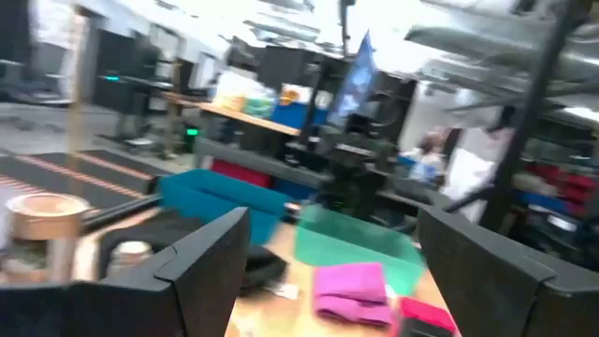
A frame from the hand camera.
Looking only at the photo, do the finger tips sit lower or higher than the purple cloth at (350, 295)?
Higher

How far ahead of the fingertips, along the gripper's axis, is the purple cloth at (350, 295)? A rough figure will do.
~0.27 metres

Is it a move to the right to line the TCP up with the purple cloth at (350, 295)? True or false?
True

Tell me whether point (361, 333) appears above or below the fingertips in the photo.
Below

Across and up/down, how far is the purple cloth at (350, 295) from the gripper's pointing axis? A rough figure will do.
0.06 metres right, 0.28 metres down

